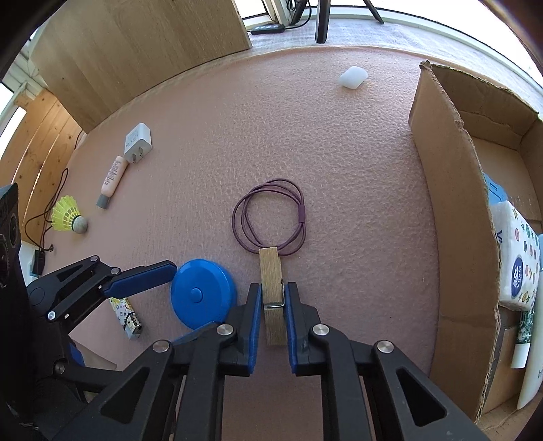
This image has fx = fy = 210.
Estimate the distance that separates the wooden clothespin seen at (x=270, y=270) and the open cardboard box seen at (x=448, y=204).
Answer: around 11.4 cm
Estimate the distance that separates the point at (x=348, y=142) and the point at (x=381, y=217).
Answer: around 6.4 cm
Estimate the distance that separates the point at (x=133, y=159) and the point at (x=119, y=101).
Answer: around 30.2 cm
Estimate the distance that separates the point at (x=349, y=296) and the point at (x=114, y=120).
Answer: around 54.4 cm
